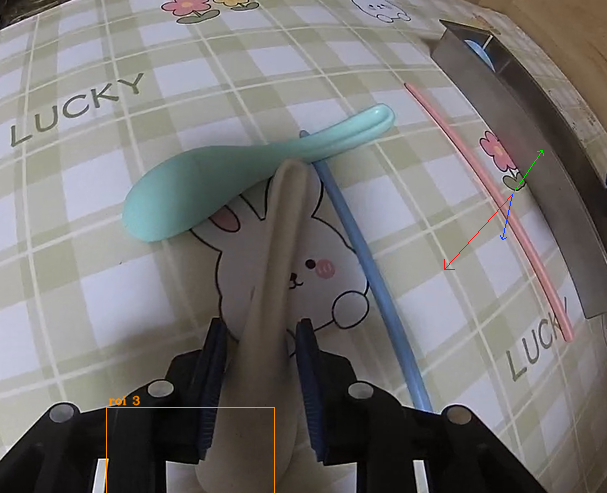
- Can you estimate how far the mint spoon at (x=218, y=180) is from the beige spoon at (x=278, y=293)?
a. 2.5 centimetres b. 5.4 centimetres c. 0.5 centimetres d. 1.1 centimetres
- b.
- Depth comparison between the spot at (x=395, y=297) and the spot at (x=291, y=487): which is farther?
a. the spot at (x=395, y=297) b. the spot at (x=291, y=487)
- a.
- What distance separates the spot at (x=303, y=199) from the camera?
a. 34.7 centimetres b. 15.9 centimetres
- b.
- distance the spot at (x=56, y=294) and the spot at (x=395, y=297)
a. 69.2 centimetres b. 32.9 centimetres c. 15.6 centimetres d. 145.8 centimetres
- c.
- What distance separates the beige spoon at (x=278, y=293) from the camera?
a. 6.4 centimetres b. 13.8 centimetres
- b.
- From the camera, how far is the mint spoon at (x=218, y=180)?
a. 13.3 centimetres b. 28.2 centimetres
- a.
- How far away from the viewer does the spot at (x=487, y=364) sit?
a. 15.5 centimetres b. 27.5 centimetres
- a.
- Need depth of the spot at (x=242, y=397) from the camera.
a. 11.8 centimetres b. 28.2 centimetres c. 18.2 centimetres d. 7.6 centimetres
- a.
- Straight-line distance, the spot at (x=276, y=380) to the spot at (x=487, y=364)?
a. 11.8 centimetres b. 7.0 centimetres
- a.
